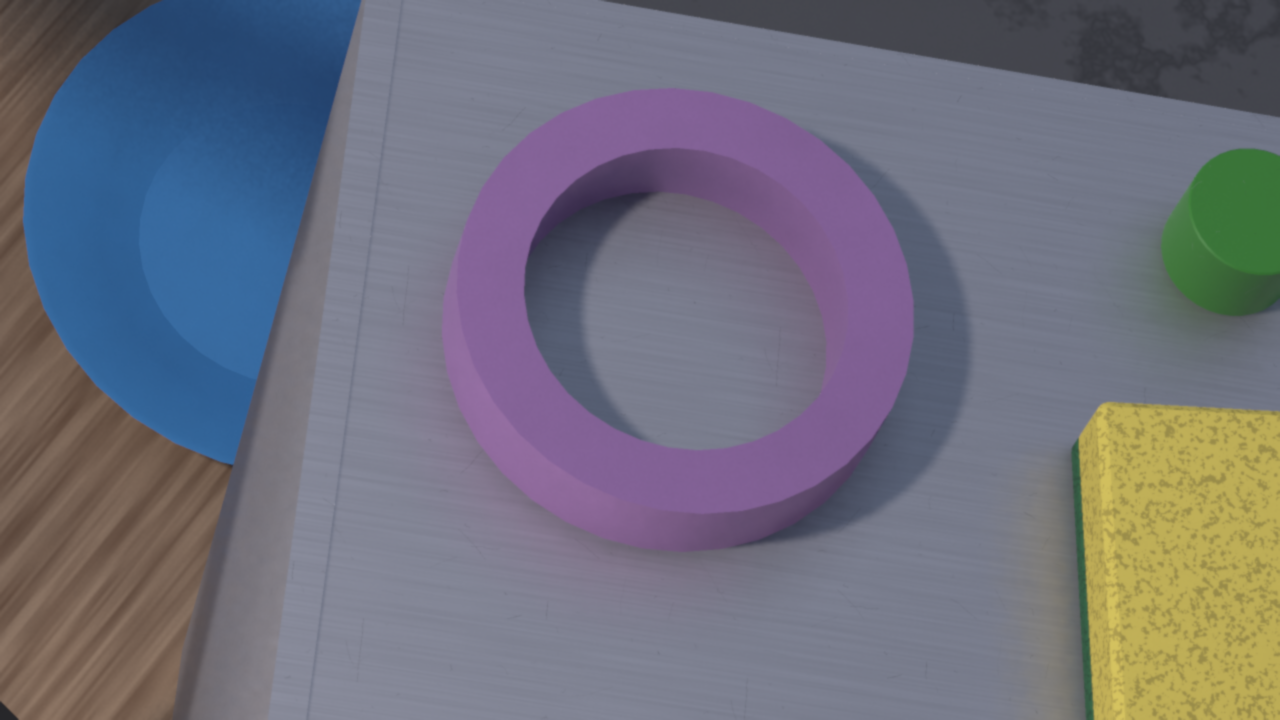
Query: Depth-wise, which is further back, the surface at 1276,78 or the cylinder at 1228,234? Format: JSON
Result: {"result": "surface at 1276,78"}
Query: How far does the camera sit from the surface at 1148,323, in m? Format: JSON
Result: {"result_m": 1.20}
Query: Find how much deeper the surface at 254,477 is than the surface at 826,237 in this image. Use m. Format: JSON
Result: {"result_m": 0.18}
